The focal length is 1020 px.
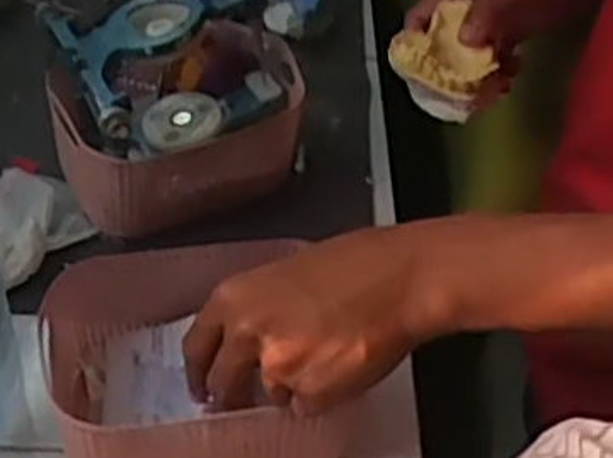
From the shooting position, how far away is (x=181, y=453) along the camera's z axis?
52.3 centimetres

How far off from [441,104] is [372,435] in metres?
0.21

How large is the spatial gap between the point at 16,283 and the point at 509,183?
356mm

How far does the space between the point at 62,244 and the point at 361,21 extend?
35.6cm

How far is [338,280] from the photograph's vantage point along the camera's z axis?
1.534 feet

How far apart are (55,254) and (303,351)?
27.3cm

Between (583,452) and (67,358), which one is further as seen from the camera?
(67,358)

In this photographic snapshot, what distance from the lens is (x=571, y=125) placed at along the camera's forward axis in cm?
58.3

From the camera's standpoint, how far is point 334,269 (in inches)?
18.58

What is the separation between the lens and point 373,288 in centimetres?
46.2

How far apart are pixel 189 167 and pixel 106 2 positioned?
32.6 centimetres

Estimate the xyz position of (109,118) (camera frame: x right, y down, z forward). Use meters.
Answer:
(-0.114, -0.064, 0.584)

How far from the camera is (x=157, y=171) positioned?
64.2 cm

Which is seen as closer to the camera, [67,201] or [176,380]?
[176,380]

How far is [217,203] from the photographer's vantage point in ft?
2.26

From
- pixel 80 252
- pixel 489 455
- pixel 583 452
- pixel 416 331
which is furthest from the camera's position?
pixel 489 455

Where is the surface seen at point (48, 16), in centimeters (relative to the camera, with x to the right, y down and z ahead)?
(-16.9, -14.0, 65.8)

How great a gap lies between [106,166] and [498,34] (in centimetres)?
26.5

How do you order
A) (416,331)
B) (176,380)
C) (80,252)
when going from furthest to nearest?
(80,252) → (176,380) → (416,331)

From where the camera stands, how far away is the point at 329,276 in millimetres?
470

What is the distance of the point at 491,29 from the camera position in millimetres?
628

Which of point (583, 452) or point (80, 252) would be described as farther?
point (80, 252)

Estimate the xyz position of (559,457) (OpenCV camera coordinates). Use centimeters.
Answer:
(7.8, 7.1, 32.5)
